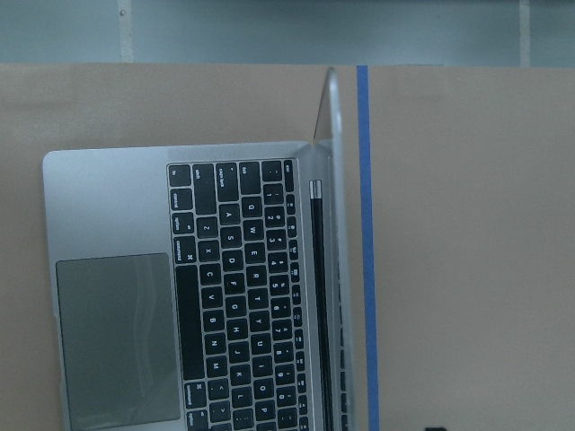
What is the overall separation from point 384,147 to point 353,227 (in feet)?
0.252

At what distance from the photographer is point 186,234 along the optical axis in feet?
1.124

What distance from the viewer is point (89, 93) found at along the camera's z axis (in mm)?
338

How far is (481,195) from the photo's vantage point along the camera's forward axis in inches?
15.27

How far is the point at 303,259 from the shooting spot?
1.173 ft

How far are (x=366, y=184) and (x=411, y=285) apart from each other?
0.337 feet

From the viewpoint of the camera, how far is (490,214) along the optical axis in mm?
390

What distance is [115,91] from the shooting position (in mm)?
340

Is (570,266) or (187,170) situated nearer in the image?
(187,170)

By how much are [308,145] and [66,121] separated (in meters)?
0.198

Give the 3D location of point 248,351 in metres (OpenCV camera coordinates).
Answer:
(-0.033, 0.113, 0.351)

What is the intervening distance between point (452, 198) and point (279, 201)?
0.162m

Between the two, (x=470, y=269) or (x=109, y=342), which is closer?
(x=109, y=342)

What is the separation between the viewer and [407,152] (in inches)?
14.83

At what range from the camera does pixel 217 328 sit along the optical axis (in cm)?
34.7

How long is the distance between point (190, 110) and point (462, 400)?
1.189 ft

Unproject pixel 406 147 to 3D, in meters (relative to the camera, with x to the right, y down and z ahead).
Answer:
(0.107, -0.063, 0.376)

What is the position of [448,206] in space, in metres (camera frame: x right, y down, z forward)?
(0.148, -0.010, 0.384)

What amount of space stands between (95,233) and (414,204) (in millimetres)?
274

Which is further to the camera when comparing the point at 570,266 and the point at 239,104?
the point at 570,266

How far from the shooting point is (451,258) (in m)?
0.387
